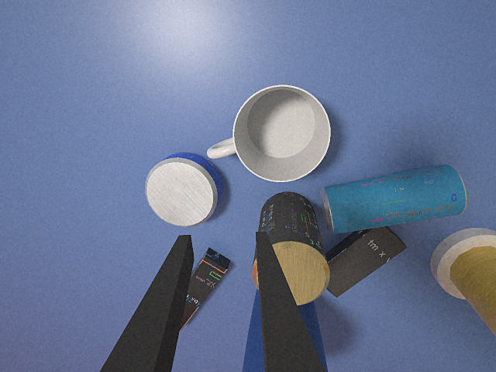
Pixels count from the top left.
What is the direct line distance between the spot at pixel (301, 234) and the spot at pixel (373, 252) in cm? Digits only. 14
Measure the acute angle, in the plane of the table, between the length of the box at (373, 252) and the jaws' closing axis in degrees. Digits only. 46
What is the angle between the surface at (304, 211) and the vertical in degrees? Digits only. 0
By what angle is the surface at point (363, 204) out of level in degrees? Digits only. 25
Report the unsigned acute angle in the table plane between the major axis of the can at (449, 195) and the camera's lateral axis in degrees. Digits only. 14
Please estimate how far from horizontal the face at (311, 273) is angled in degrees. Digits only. 0
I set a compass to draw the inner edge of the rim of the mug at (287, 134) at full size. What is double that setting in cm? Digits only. 8
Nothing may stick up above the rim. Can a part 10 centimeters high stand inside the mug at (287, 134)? no
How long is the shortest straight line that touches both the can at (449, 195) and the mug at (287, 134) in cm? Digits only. 4
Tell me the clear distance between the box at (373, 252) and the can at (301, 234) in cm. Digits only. 4
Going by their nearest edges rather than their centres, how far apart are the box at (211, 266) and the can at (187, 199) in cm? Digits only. 5
